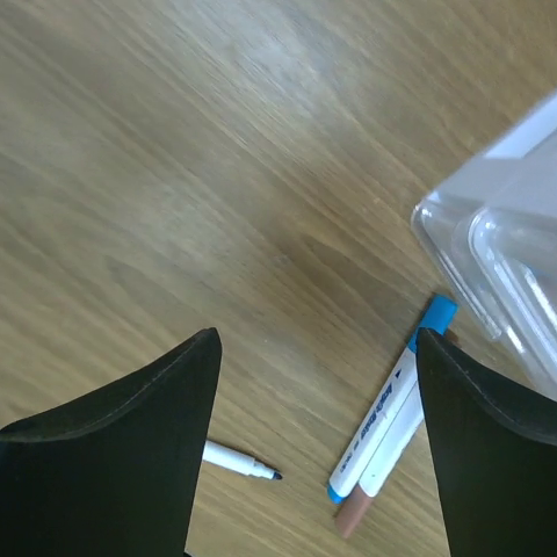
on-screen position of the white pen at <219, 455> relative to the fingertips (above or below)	below
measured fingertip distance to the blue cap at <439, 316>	9 cm
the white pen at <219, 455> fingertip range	12 cm
